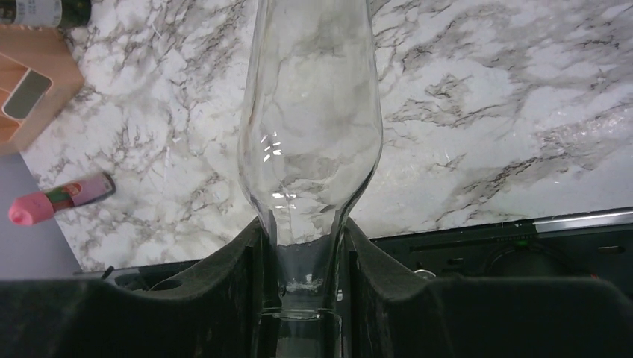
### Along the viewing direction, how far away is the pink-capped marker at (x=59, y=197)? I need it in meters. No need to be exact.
About 0.47 meters

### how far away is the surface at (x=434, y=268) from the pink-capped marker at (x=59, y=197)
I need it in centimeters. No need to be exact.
About 52 centimeters

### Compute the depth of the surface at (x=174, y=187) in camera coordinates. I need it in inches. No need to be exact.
About 18 inches

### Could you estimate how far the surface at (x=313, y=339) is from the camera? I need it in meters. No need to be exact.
About 0.11 meters

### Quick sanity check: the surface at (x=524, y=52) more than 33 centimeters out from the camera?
No

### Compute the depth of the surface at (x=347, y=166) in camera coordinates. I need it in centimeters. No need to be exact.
About 12 centimeters

